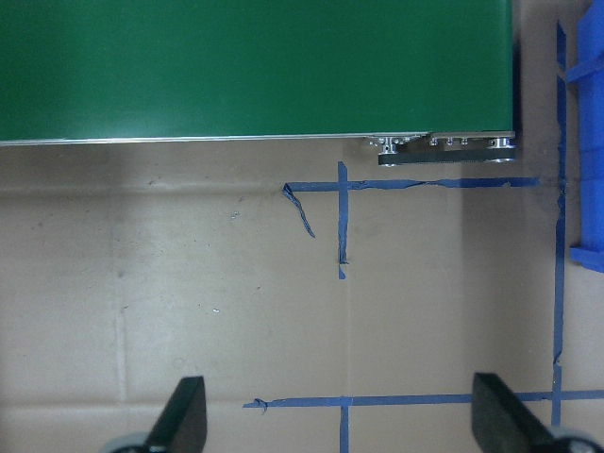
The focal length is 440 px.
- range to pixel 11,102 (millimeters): 402
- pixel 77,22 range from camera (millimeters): 399
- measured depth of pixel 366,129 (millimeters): 401
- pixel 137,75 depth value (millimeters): 401
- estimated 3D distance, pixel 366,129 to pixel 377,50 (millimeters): 72
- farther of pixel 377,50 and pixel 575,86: pixel 575,86
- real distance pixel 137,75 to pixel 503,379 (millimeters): 495
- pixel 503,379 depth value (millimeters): 489
